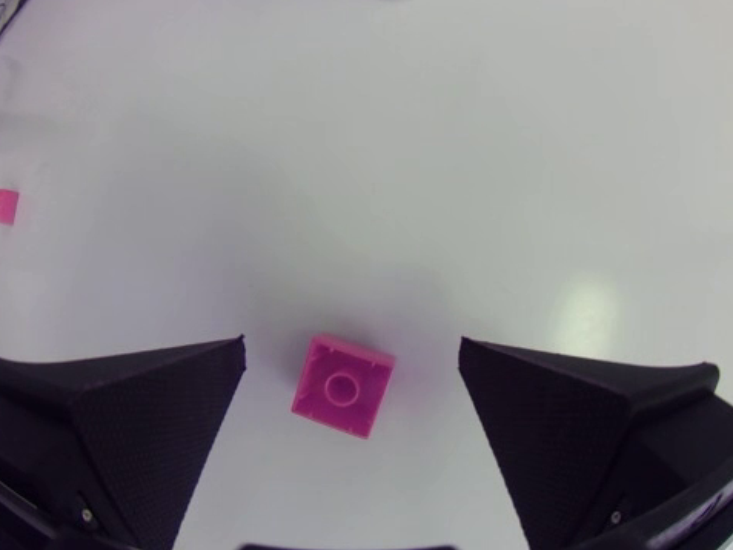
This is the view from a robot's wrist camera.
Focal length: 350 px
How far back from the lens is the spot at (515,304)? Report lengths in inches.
5.5

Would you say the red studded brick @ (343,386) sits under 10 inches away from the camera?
yes

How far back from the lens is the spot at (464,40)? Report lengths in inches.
5.9

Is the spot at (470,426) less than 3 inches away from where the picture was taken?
no

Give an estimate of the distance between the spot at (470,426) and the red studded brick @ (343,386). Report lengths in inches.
2.4

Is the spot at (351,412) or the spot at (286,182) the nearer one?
spot at (351,412)

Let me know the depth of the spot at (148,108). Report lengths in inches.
6.8

